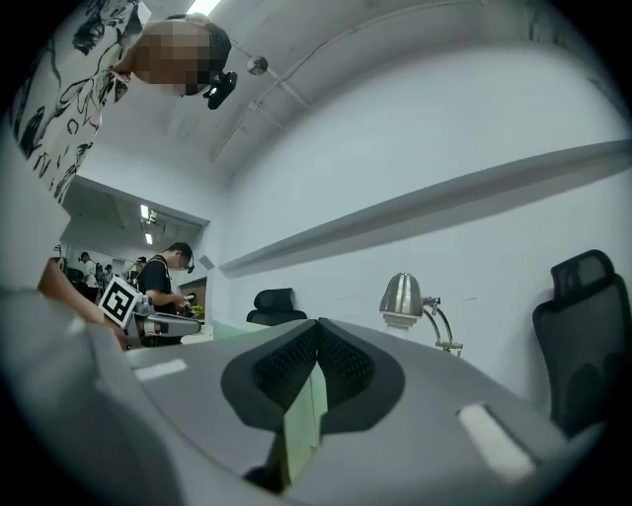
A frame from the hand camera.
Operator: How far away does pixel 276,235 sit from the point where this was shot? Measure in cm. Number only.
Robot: 105.9
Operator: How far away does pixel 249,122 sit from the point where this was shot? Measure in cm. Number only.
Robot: 143.8
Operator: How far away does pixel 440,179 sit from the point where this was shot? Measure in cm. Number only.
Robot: 49.0
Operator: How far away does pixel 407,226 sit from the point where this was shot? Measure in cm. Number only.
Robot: 68.8
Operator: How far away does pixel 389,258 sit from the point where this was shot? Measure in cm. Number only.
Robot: 71.3
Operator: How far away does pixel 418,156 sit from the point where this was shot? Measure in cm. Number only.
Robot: 56.3
